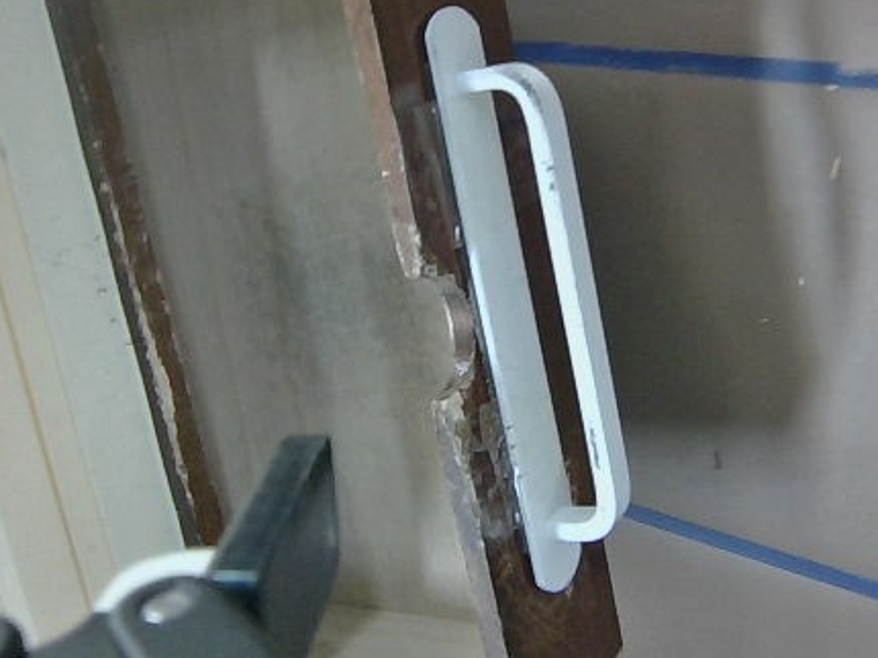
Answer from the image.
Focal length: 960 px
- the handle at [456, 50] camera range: 308 mm
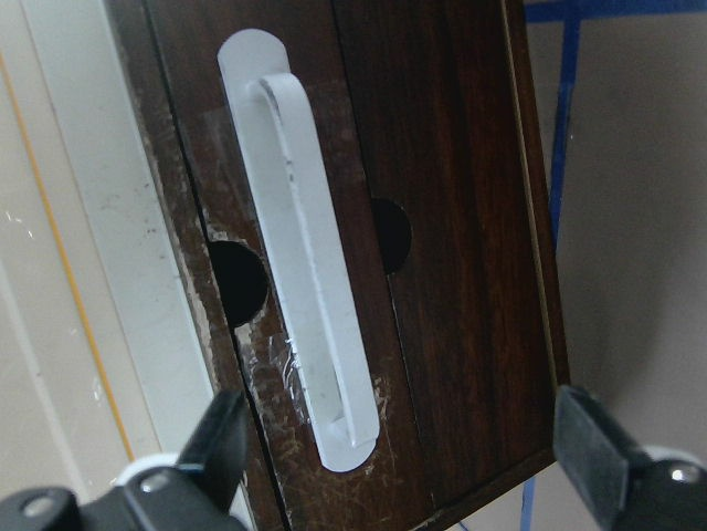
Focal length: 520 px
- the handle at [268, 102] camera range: 192 mm
